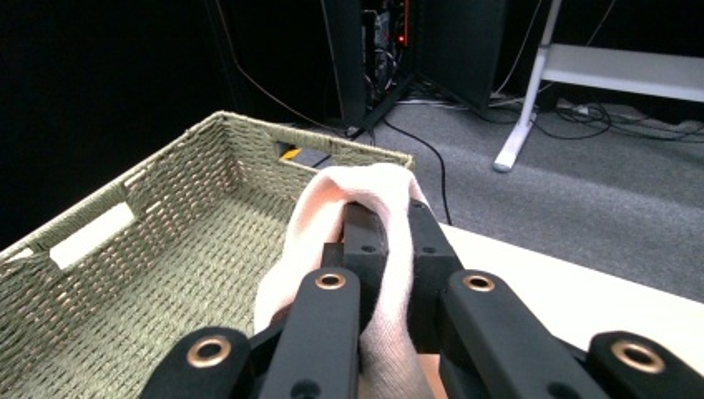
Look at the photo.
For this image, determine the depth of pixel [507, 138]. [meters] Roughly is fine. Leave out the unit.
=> 1.61
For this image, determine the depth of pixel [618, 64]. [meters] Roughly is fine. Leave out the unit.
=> 1.34
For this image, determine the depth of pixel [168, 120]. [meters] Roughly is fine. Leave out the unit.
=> 1.38
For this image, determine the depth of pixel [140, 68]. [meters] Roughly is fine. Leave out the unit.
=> 1.23
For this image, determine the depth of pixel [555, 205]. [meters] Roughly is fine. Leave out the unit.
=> 1.29
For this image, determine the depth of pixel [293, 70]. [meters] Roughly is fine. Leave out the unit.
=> 1.47
